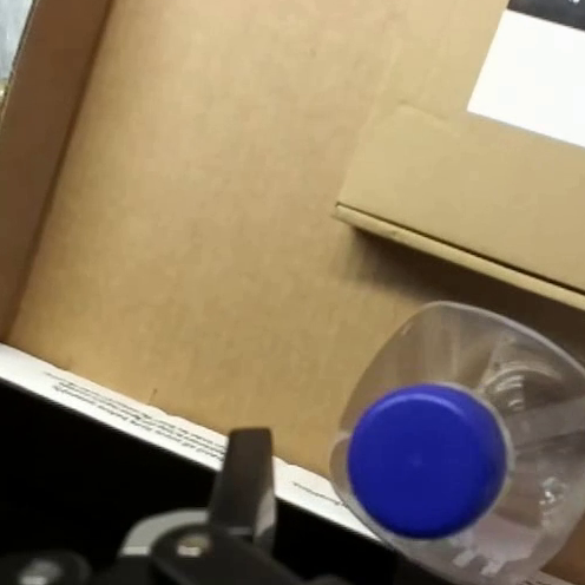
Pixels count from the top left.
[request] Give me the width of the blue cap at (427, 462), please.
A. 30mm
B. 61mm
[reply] A
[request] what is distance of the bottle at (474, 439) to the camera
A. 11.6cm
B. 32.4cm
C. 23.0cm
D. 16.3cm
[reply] D
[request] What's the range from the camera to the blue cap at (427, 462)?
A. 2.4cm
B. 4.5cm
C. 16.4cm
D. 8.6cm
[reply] C
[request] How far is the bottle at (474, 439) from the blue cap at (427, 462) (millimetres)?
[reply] 10mm
